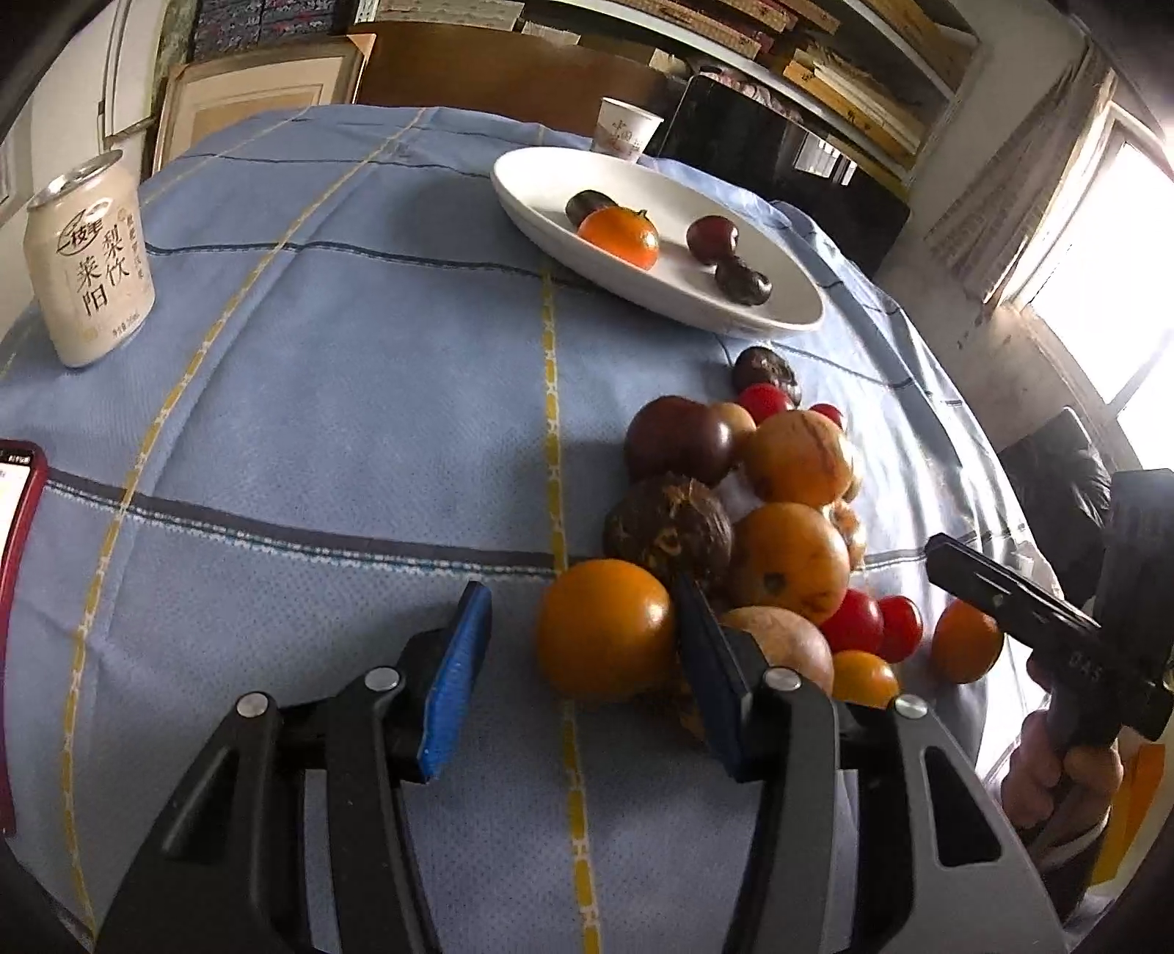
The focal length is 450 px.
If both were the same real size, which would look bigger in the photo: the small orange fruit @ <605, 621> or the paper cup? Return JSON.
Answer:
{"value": "the small orange fruit"}
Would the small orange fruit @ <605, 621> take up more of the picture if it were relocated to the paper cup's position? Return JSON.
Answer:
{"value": "no"}
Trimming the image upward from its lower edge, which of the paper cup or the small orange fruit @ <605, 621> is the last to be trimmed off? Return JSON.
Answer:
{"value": "the paper cup"}
